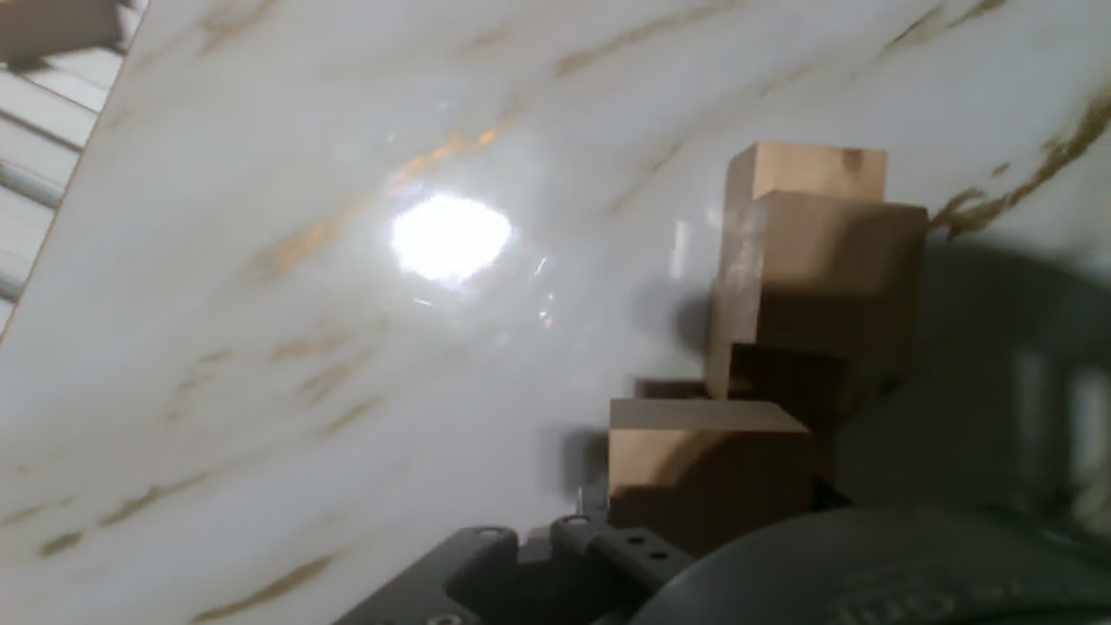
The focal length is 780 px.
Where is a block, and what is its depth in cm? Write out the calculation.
Pixel: (712, 459)
Edge pixels: (610, 477), (813, 477)
Size in pixels = 813 - 610 = 203 px
Physical size ~ 4.4 cm
Depth = focal length * physical size / size in pixels = 780 * 4.4 / 203 = 16.9 cm
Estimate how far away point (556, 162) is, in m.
0.339
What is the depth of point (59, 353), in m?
0.342
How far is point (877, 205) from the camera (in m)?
0.242
